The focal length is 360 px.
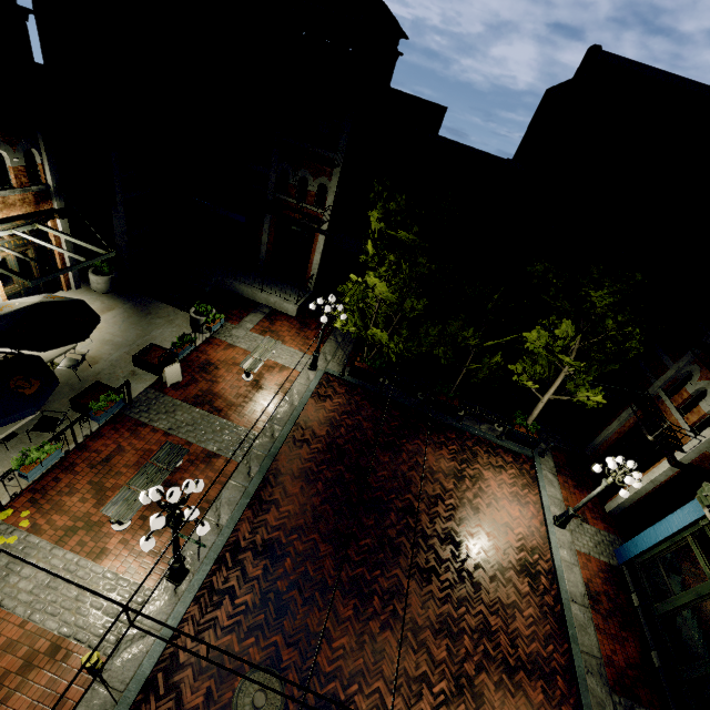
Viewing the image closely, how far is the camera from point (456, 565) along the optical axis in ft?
34.8

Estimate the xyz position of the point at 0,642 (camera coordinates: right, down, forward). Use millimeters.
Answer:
(-6817, 5537, 6828)

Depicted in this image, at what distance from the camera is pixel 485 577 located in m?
10.5

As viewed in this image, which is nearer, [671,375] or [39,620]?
[39,620]

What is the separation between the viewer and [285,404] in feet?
44.2

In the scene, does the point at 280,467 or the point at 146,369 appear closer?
the point at 280,467

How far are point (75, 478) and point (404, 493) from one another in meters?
9.57

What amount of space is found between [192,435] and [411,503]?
746 cm

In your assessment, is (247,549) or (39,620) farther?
(247,549)

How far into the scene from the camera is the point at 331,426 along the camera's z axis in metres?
13.4

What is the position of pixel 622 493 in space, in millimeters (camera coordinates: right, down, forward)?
(7806, 4024, 10344)

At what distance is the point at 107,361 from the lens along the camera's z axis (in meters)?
12.7

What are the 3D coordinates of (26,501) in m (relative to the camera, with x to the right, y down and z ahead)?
(-8.09, 3.62, 8.73)

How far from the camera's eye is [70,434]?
10.3m

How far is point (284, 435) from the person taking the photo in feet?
40.5

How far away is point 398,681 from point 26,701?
7.23m

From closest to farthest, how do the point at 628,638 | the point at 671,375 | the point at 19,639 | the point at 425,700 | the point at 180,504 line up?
the point at 180,504, the point at 19,639, the point at 425,700, the point at 628,638, the point at 671,375

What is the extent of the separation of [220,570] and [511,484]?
10.6 metres

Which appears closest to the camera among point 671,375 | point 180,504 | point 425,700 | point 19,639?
point 180,504

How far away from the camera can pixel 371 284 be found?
12.6 m

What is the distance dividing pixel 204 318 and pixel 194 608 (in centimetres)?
987

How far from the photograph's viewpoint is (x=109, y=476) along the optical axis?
31.9ft

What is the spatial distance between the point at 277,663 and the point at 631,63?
23367mm
